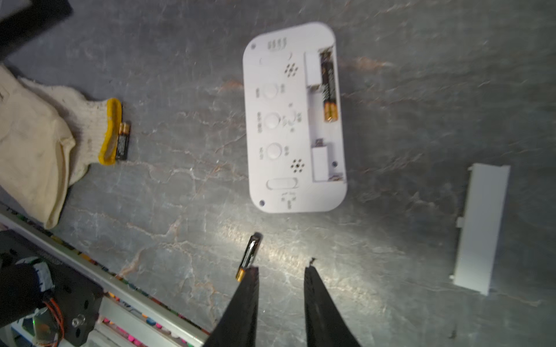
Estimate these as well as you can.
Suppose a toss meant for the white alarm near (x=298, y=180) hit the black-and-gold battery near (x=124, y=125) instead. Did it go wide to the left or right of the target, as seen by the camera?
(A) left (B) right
A

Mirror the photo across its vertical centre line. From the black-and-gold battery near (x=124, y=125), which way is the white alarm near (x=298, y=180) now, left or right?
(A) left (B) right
A

